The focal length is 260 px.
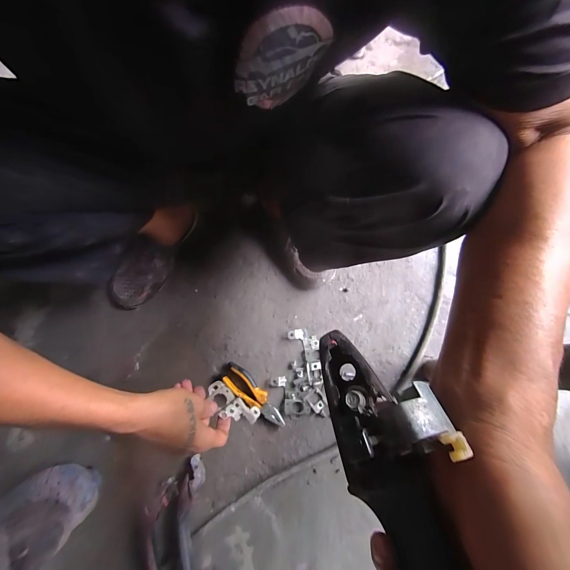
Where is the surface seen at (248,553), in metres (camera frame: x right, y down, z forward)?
(-0.065, 0.473, 0.458)

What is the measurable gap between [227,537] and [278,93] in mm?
664

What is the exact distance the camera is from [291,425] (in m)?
0.529

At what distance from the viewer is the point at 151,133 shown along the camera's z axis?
0.326 m

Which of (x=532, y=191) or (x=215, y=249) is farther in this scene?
(x=215, y=249)

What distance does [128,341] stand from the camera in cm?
58.2

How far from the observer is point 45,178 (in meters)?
0.260

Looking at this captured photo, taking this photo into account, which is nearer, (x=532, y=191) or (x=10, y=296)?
(x=532, y=191)

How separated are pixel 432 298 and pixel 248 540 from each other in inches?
23.18

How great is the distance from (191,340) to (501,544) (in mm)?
559

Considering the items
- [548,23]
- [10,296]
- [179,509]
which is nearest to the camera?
[548,23]

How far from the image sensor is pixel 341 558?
459mm

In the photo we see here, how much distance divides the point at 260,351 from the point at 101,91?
474 millimetres

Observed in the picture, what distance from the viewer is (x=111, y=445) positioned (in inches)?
19.83

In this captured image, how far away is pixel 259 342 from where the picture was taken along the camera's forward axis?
569mm

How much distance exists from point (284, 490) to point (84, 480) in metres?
0.358

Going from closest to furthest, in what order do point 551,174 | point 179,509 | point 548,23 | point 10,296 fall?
point 548,23
point 551,174
point 179,509
point 10,296

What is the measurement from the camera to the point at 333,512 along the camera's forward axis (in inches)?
18.88

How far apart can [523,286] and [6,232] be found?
43.2 cm

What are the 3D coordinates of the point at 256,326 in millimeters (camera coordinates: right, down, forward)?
(-64, 93, 580)

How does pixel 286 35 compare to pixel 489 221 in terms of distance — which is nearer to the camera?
pixel 286 35

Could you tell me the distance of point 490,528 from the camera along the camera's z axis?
0.112 metres

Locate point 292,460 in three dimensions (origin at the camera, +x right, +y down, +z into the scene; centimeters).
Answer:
(1.5, 34.4, 50.9)
